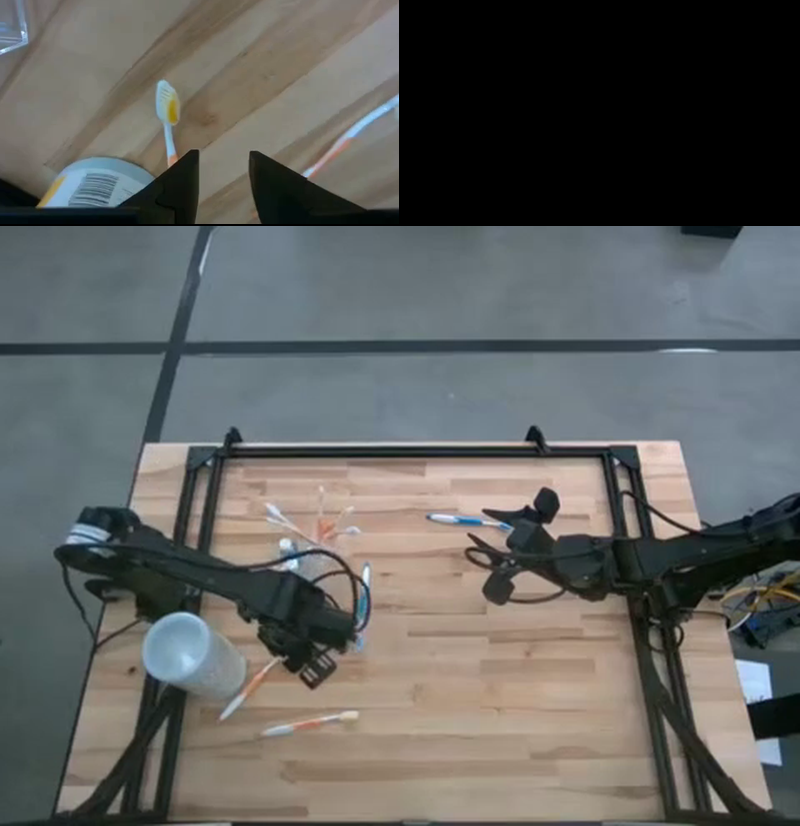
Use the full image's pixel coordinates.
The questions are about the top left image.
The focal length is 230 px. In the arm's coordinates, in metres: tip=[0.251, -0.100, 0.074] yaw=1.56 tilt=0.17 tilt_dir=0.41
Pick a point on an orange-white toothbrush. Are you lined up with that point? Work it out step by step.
Orange-white toothbrush: at (166, 117)
Going straight down, the gripper lands at: (210, 98)
Error right in the picture ≈ -0.033 m
Error up in the picture ≈ -0.011 m
Picture right, in the arm's axes = (cos(yaw), sin(yaw)) = (cos(1.56), sin(1.56)) = (0.011, 1.000)
Picture up, in the arm's axes = (-sin(yaw), cos(yaw)) = (-1.000, 0.011)
Move = error right × picture right + error up × picture up = -0.033 × (0.011, 1.000) + (-0.011) × (-1.000, 0.011) = (0.011, -0.033) m
New position = tip + move = (0.251, -0.100) + (0.011, -0.033) = (0.262, -0.133) m
Length of the move = √(0.011² + (-0.033)²) = 0.035 m
Lined up (within 0.02 m)? 0.035 ≥ 0.02, so no
